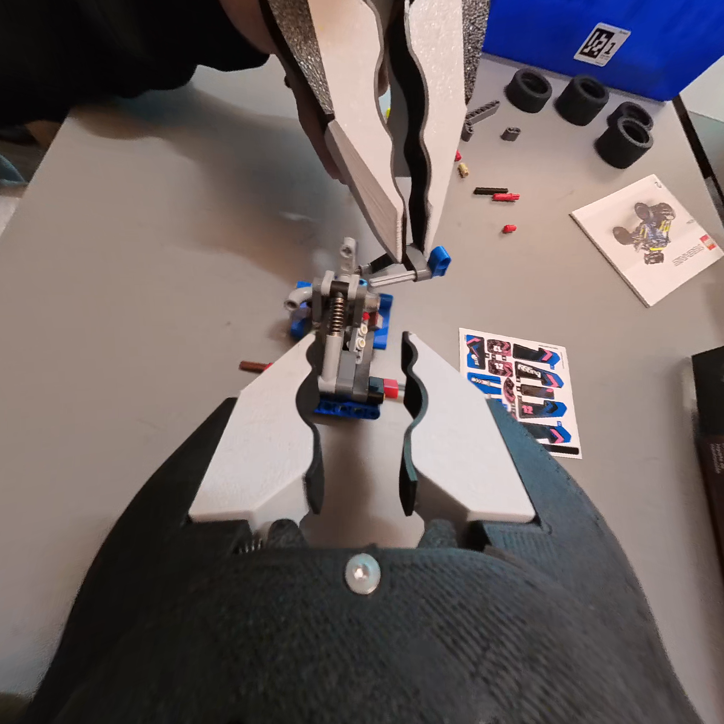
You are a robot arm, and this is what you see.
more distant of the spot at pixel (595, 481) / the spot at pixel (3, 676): The spot at pixel (595, 481)
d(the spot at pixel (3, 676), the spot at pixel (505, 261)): 14 inches
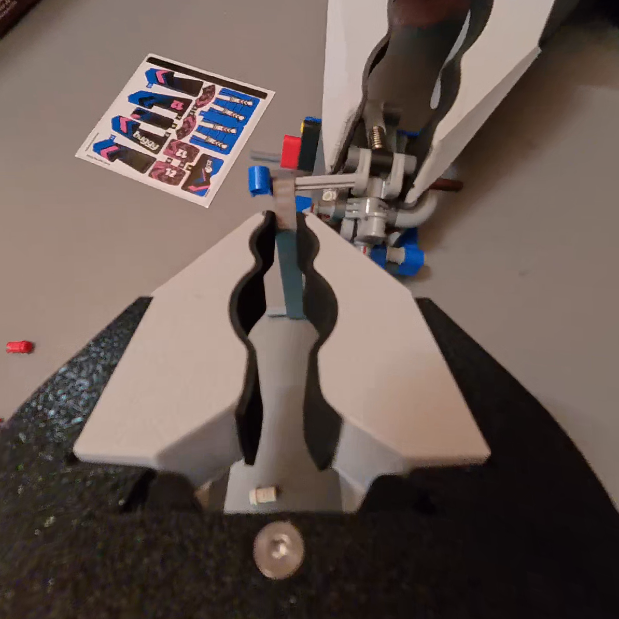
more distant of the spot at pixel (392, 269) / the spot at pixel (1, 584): The spot at pixel (392, 269)
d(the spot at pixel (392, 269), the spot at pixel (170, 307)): 4 inches
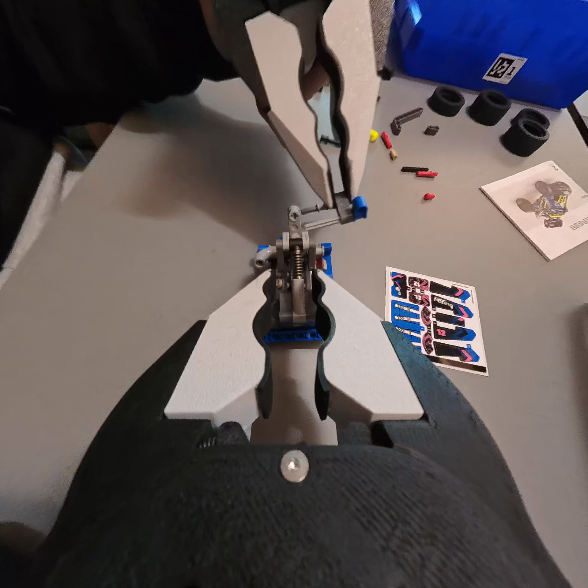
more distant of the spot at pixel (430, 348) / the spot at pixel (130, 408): The spot at pixel (430, 348)
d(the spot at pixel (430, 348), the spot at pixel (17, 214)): 15 inches
